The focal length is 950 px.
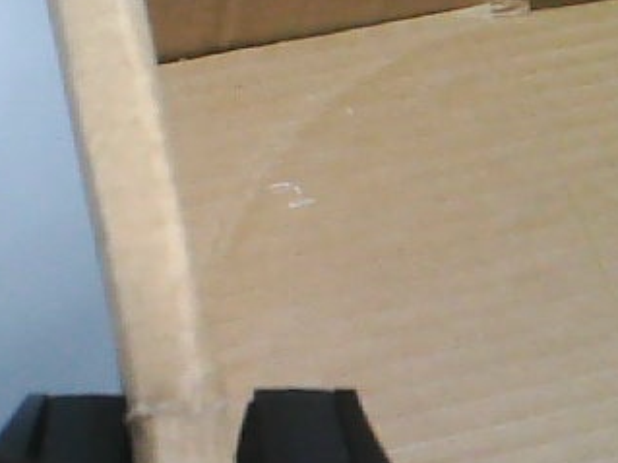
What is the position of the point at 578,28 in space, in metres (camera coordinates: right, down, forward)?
(0.099, -0.076, 0.372)

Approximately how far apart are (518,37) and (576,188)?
0.062 metres

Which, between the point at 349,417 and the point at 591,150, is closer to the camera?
the point at 349,417

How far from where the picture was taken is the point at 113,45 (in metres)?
0.105

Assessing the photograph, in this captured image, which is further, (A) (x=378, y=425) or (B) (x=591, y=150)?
(B) (x=591, y=150)

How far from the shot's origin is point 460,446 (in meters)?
0.298

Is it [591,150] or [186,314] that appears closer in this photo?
[186,314]

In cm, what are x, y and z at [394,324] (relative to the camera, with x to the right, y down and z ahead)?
(2.6, 2.9, 30.8)

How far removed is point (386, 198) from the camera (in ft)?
1.066

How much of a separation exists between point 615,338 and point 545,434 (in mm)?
41

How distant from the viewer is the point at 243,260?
0.304 meters

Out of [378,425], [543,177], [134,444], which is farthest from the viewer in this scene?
[543,177]

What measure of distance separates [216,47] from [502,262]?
0.120 meters

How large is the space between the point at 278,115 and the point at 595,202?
0.363 ft

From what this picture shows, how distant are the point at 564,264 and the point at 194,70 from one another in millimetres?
139

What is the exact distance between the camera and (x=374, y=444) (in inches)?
3.99

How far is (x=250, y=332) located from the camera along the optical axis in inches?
11.61

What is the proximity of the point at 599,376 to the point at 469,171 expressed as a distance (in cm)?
7.6

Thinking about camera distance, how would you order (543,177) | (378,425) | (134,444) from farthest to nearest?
(543,177) → (378,425) → (134,444)

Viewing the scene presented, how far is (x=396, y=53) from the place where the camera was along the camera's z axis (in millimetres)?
349

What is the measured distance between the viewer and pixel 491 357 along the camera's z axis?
0.311 meters

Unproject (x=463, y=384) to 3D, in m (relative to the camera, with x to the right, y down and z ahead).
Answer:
(0.046, 0.046, 0.306)

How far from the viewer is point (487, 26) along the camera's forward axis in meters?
0.363
